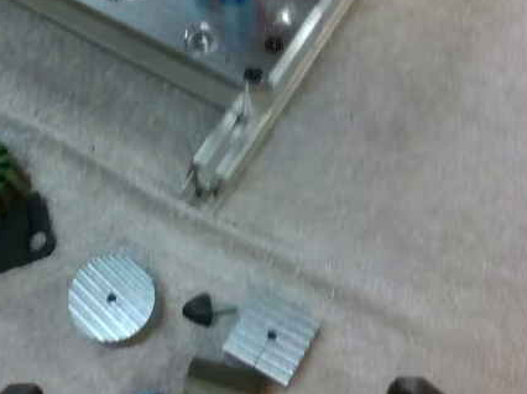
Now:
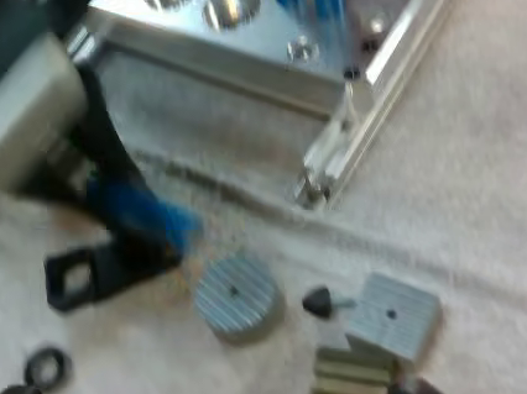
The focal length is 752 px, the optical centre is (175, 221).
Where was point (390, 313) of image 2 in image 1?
[270, 333]
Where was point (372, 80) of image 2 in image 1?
[274, 82]
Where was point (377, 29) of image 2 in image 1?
[284, 21]
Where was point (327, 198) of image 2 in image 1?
[215, 196]
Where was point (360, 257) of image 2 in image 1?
[244, 262]
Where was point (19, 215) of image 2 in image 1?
out of view
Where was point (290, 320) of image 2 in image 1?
[168, 323]
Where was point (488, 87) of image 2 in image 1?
[385, 88]
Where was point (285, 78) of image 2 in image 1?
[181, 60]
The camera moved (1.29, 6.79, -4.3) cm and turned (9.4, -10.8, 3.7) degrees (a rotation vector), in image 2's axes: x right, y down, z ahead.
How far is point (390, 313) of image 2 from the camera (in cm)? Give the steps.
In image 1: (270, 333)
Lens distortion: small
Corrected for the turn = (270, 333) rotated by (-9.4, 10.8, -3.7) degrees = (439, 460)
Disparity in y = 460 − 313 = 147 px
Pixels from centre = 460 − 221 = 239 px
Depth = (focal length × move down − pixels from centre × move ahead) ÷ disparity = (752 × 6.79 − 239 × (-4.3)) ÷ 147 = (5106.08 − (-1027.7)) ÷ 147 = 6133.78 ÷ 147 = 41.7 cm
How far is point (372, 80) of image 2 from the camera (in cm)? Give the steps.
In image 1: (274, 82)
Lens distortion: small
Corrected for the turn = (274, 82) rotated by (-9.4, 10.8, -3.7) degrees = (415, 193)
Disparity in y = 193 − 80 = 113 px
Pixels from centre = 193 − 221 = -28 px
Depth = (focal length × move down − pixels from centre × move ahead) ÷ disparity = (752 × 6.79 − (-28) × (-4.3)) ÷ 113 = (5106.08 − 120.4) ÷ 113 = 4985.68 ÷ 113 = 44.1 cm
